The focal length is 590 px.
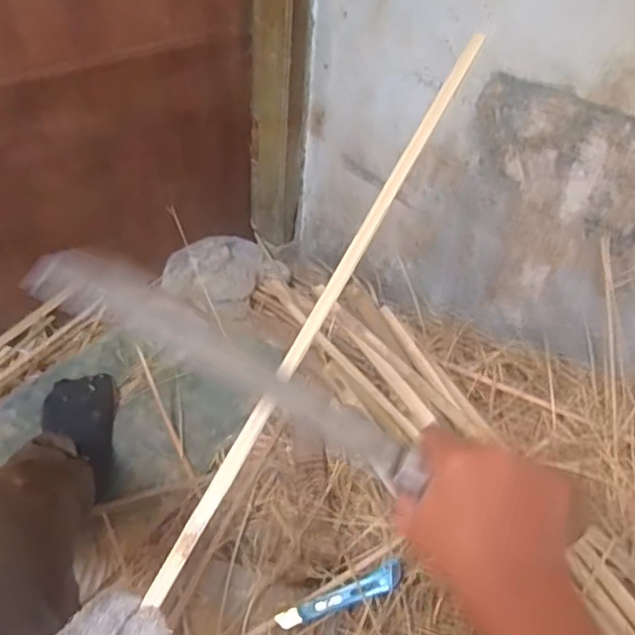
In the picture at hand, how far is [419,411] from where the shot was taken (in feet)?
3.10

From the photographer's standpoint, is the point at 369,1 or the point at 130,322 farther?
the point at 130,322

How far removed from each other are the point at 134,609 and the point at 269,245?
3.599 ft

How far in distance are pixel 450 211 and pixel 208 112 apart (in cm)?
49.0

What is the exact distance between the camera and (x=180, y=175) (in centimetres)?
115.3

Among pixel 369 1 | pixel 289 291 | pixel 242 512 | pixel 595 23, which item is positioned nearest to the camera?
pixel 595 23

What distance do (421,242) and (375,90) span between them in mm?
282

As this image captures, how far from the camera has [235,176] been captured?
51.41 inches

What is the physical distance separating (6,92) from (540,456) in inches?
37.90

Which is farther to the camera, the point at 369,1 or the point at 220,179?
the point at 220,179

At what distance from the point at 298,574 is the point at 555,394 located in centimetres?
47.9

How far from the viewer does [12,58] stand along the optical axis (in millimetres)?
896

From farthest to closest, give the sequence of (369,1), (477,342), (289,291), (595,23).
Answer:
(289,291) > (477,342) > (369,1) > (595,23)

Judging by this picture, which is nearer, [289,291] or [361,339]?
[361,339]

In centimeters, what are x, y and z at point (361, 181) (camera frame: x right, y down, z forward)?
(8.7, -26.9, 118.1)

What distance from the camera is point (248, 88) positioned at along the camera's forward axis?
3.888 feet

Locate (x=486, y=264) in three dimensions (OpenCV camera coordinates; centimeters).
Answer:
(29.2, -9.1, 102.9)

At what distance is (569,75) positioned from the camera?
31.37 inches

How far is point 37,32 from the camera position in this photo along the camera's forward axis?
89.6cm

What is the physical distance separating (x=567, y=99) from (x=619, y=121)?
0.253ft

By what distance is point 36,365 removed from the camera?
42.47 inches

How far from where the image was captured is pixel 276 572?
31.84 inches

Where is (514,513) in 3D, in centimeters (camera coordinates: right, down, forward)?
(11.7, 11.6, 35.2)
